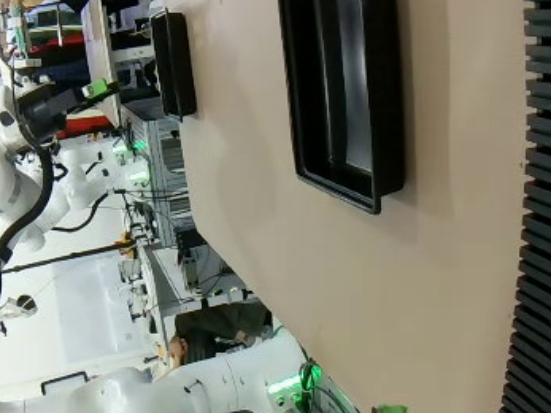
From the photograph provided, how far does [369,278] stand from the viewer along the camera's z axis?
0.47 meters

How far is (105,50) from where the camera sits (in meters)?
2.37

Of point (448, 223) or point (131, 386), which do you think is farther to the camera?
point (131, 386)

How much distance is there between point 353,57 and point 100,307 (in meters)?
2.56

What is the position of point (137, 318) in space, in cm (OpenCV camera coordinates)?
(-67.4, 54.1, 272.0)

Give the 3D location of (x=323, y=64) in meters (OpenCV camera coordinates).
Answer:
(0.040, -0.119, 0.471)

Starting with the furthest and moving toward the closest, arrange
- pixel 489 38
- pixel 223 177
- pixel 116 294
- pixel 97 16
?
pixel 116 294, pixel 97 16, pixel 223 177, pixel 489 38

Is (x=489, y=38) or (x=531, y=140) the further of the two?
(x=489, y=38)

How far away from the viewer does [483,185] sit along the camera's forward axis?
0.32 m

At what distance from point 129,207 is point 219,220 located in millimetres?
2158

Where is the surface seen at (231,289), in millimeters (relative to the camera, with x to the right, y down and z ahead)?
(-242, 454, 3118)

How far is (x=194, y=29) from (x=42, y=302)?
2524 millimetres

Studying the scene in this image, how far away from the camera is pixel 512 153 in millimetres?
289

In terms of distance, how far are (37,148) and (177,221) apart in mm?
1840

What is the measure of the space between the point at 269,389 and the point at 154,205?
170.0 centimetres

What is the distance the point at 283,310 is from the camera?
0.70 metres

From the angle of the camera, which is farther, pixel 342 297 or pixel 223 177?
pixel 223 177

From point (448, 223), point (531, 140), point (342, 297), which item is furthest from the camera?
point (342, 297)

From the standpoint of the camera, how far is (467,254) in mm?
340

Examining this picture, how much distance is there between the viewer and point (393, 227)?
42.2 cm

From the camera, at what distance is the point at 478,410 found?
0.35m

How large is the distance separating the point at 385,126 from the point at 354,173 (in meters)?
0.08

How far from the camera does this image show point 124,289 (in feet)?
9.17
